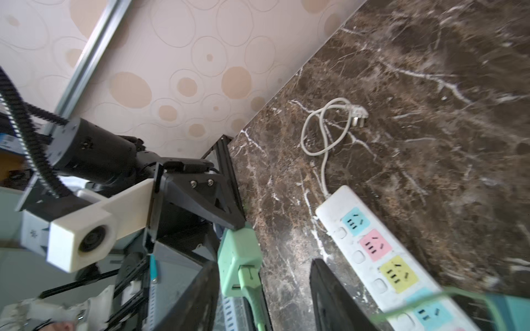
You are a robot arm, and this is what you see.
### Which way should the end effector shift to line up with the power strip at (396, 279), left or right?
right

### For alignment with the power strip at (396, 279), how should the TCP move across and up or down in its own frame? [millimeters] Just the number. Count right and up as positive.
185, -164

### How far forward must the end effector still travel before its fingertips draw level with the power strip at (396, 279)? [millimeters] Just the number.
105

